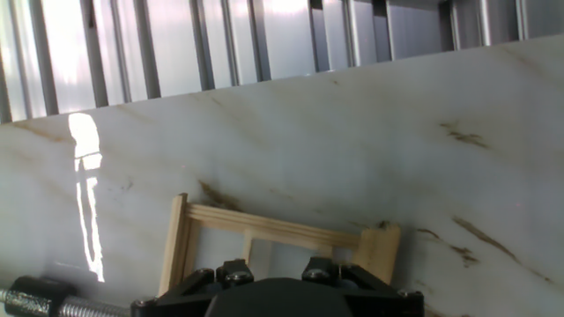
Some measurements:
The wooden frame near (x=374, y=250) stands 2.4 centimeters high.
